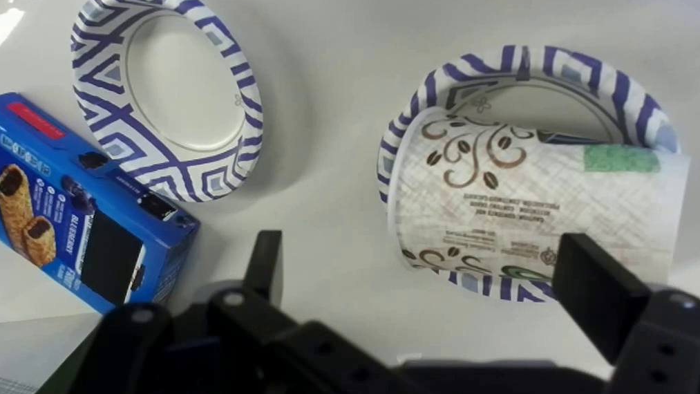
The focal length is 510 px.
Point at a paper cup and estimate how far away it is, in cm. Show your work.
Location: (499, 188)
Edges: (520, 278), (547, 133)
Span in pixels = √((547 − 520)² + (278 − 133)²) = 147 px
Actual span ≈ 6.6 cm
Distance from the camera = focal length × actual span / span in pixels = 510 × 6.6 / 147 = 22.9 cm
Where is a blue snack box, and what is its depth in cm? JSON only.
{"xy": [102, 234], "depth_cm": 41.9}
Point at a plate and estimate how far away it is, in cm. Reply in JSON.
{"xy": [170, 101], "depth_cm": 37.3}
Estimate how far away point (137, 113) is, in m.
0.385
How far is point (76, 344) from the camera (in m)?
0.527
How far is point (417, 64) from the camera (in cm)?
29.1
